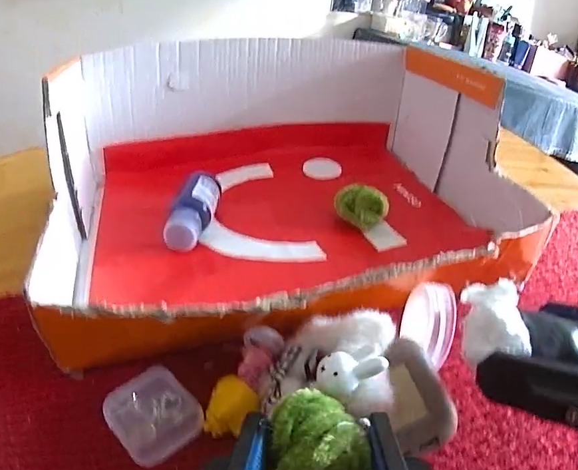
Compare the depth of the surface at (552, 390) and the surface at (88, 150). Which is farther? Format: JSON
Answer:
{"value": "surface at (88, 150)"}
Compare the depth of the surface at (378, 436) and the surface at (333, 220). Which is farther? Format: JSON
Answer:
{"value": "surface at (333, 220)"}
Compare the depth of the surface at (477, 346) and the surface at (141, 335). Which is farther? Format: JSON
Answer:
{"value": "surface at (141, 335)"}
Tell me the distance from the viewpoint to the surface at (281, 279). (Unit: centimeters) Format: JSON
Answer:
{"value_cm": 21.8}
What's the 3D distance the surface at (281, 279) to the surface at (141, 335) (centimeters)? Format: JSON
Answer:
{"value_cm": 8.6}
